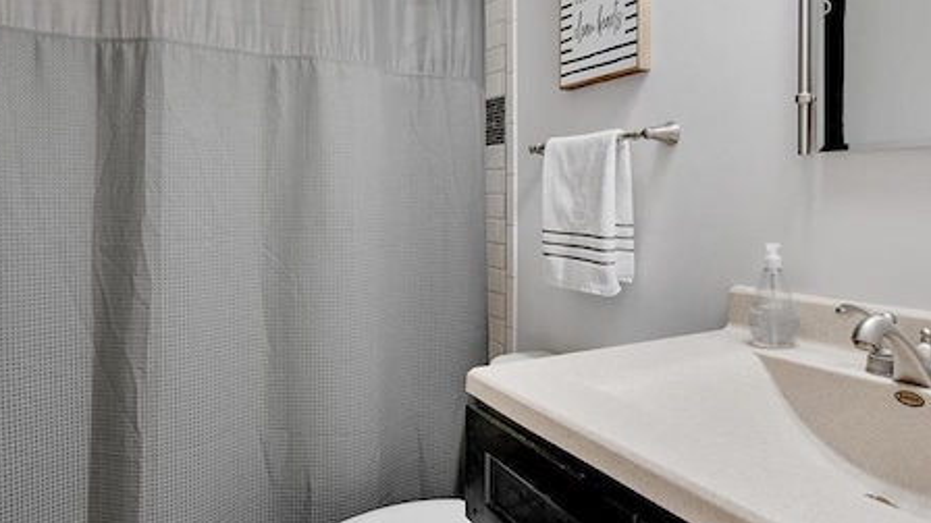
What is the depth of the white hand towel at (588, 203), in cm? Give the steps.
Edges: (588, 133), (588, 294)
True size ≈ 33.7 cm
Size in pixels = 294 − 133 = 161 px
Focal length ≈ 610 px
Distance = focal length × true size ÷ size in pixels = 610 × 33.7 ÷ 161 = 127.7 cm
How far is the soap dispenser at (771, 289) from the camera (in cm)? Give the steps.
Edges: (773, 242), (773, 349)
True size ≈ 16.6 cm
Size in pixels = 349 − 242 = 107 px
Distance = focal length × true size ÷ size in pixels = 610 × 16.6 ÷ 107 = 94.6 cm
